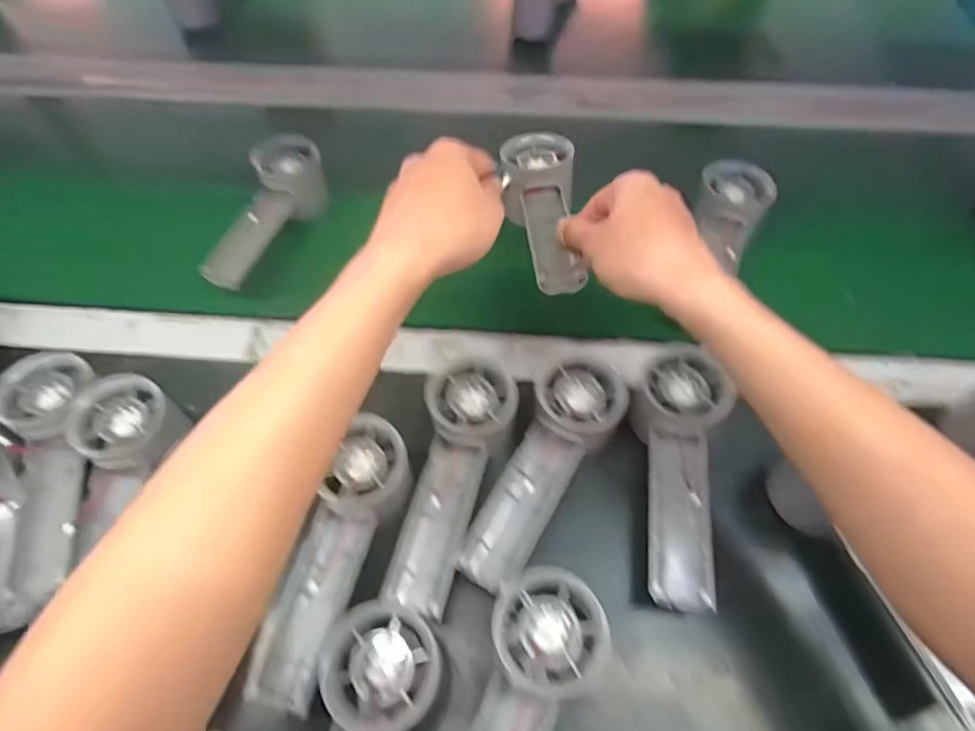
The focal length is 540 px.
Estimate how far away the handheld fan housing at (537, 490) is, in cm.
33.5
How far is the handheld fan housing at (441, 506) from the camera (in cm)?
33.4
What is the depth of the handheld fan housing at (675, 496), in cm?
33.9
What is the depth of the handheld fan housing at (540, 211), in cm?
39.5
